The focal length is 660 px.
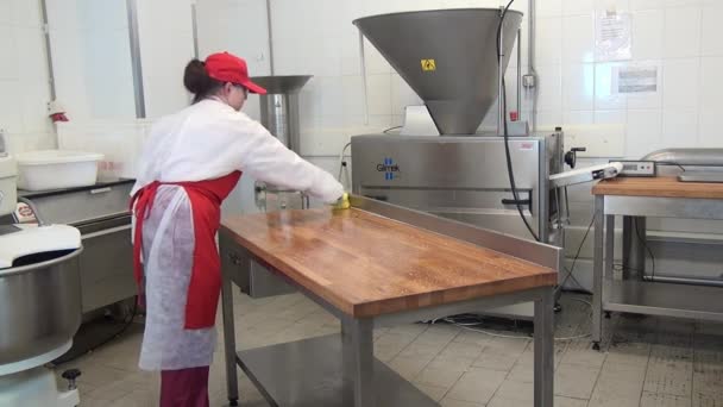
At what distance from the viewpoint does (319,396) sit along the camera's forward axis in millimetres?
2355

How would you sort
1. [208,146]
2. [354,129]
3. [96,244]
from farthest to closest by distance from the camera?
[354,129], [96,244], [208,146]

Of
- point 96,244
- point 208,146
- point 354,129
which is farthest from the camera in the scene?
point 354,129

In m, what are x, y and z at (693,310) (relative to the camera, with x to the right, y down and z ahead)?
(1.47, 0.47, 2.92)

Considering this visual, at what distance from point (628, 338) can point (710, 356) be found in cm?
36

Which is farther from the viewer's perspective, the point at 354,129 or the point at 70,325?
the point at 354,129

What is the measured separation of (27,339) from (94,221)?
3.30 feet

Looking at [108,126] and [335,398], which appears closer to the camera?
[335,398]

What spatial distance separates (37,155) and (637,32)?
3119mm

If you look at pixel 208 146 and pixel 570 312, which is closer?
pixel 208 146

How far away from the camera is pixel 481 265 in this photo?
1.70 metres

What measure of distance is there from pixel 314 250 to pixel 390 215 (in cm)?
53

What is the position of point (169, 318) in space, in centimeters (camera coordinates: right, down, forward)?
(-65, 39, 222)

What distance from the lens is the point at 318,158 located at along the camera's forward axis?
15.0 feet

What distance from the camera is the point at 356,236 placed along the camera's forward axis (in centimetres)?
215

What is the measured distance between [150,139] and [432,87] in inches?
59.1

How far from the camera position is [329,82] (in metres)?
4.44

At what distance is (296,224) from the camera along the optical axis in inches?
94.7

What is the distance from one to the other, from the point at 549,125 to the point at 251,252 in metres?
2.25

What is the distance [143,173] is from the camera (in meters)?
2.35

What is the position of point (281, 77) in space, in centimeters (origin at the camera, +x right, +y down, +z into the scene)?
(-50, -78, 406)

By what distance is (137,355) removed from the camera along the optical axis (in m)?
3.21

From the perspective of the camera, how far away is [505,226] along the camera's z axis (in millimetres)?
3213
